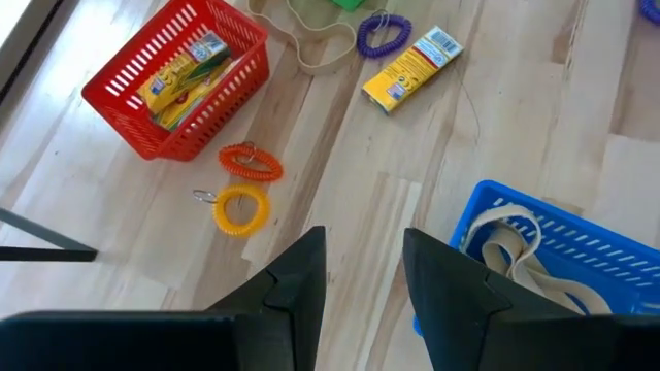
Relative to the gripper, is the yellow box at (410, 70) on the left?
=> No
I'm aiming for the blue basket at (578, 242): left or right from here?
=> Right
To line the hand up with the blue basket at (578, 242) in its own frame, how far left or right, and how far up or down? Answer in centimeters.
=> Right by 15.9 cm and down by 5.8 cm
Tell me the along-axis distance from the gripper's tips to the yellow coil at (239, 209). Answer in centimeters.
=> About 19.1 cm
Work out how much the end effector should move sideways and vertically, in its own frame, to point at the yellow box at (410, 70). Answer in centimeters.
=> Right by 6.1 cm and up by 5.2 cm
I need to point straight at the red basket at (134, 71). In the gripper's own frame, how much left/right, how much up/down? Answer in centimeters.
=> Left by 20.9 cm and up by 5.2 cm
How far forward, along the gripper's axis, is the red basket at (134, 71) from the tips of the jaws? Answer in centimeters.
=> About 25.4 cm
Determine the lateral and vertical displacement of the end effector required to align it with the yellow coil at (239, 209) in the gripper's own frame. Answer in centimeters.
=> Left by 9.8 cm and down by 7.1 cm
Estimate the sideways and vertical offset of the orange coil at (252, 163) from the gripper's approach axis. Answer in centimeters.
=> Left by 8.8 cm and down by 3.2 cm
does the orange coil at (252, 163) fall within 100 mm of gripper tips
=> No
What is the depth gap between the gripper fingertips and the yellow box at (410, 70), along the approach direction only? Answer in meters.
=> About 0.227 m
